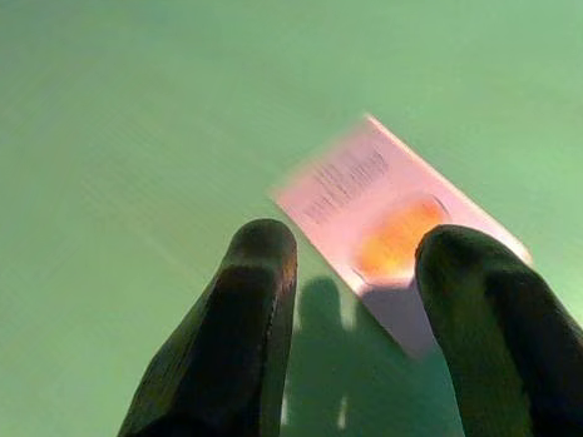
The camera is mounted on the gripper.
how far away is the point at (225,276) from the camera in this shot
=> Approx. 7.9cm.
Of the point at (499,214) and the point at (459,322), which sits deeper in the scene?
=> The point at (499,214).
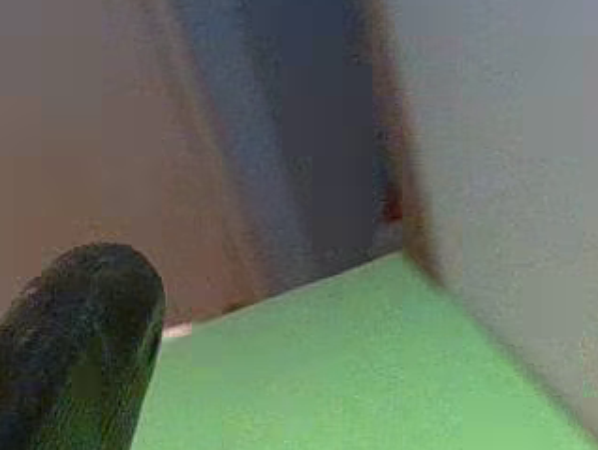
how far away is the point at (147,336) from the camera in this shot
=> Approx. 9.5cm.
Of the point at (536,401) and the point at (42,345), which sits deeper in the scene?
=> The point at (536,401).
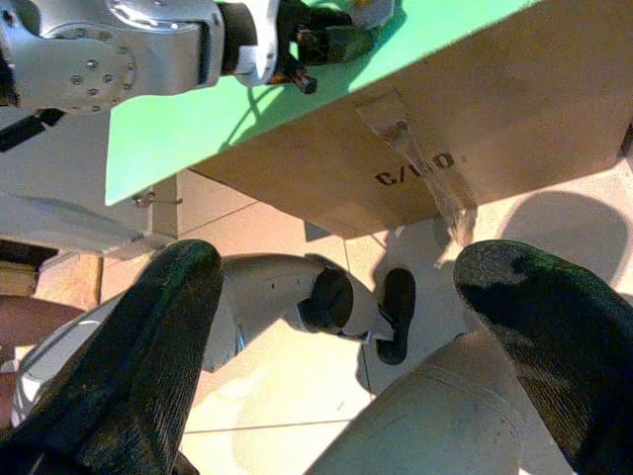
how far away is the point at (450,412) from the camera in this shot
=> Approx. 19.8cm.
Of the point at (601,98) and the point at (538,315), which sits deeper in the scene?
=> The point at (601,98).
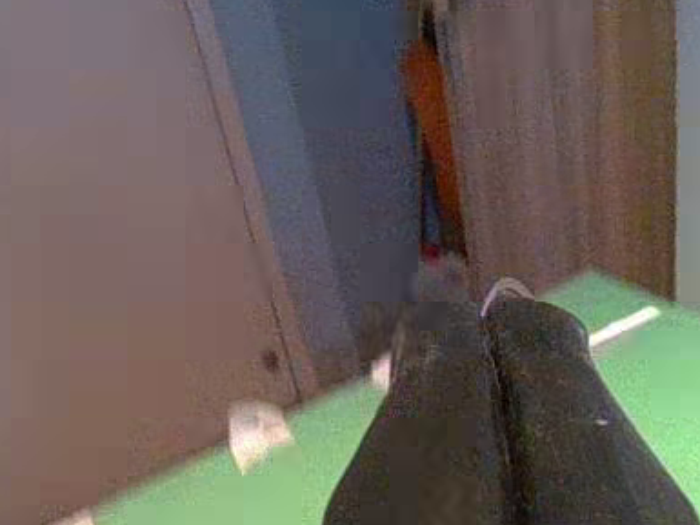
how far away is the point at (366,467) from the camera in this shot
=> Approx. 6.6cm.
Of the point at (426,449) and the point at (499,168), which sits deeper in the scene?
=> The point at (499,168).
